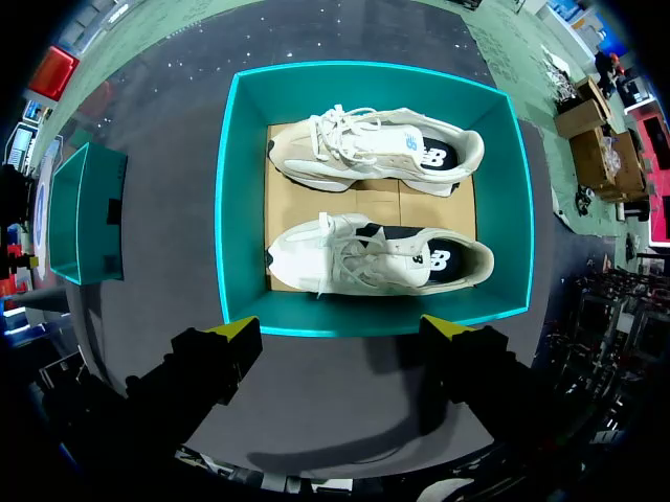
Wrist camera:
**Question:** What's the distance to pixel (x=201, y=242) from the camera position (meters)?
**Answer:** 0.335

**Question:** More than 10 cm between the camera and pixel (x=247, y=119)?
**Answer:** yes

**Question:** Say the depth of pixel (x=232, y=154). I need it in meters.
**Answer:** 0.213

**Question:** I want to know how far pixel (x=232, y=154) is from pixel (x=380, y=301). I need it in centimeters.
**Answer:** 25.4

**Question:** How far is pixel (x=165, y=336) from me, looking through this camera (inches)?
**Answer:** 13.3

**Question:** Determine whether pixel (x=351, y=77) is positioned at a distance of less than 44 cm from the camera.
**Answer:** yes

